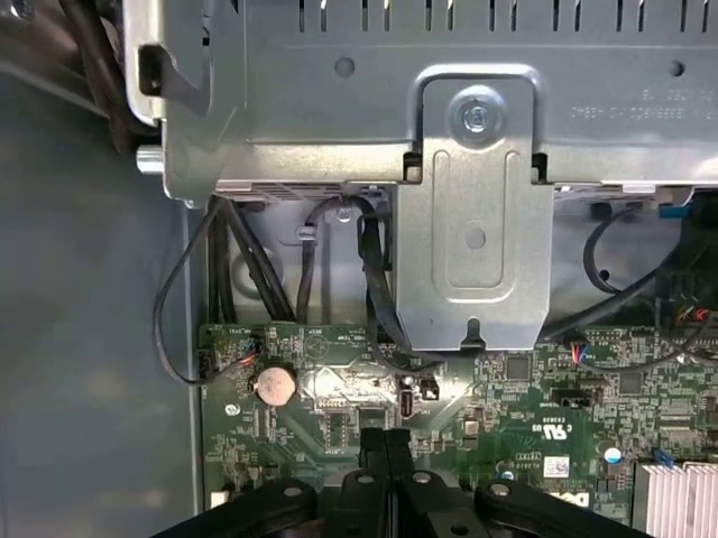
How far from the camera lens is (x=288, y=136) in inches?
5.37

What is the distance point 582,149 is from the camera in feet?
0.450

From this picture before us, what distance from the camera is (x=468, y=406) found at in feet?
0.748

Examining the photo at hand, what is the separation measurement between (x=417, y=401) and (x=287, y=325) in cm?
7.7

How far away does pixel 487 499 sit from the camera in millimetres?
102

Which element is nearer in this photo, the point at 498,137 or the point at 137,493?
the point at 498,137

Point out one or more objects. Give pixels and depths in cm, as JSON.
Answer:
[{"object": "motherboard", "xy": [537, 415], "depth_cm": 22.8}, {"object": "coin battery", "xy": [275, 385], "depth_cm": 22.2}]

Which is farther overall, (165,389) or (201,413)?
(201,413)

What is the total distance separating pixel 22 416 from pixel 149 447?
7.9cm

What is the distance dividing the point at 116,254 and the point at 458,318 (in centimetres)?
11.8

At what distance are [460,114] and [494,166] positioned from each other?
19mm

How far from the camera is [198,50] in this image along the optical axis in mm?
94

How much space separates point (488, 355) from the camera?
0.225 meters

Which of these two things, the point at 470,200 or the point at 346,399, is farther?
the point at 346,399

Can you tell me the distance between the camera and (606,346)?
0.224 metres

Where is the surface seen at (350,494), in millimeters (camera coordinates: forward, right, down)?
(100, -1, 50)

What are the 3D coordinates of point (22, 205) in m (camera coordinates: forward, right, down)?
(0.110, -0.084, -0.017)

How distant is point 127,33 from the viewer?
0.076m
